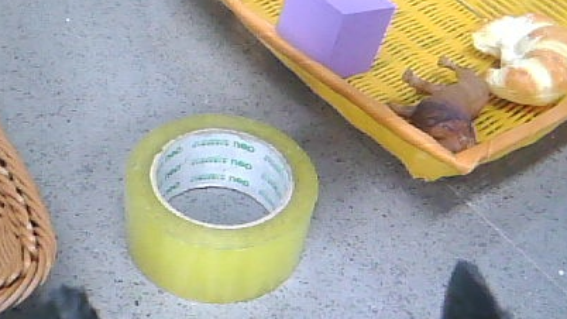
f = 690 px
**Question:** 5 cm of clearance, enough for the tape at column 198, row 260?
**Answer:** no

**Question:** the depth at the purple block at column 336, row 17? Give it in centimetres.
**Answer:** around 49.6 cm

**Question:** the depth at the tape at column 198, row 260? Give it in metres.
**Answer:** around 0.365 m

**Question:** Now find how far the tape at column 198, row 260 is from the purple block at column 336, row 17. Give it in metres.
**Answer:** around 0.222 m

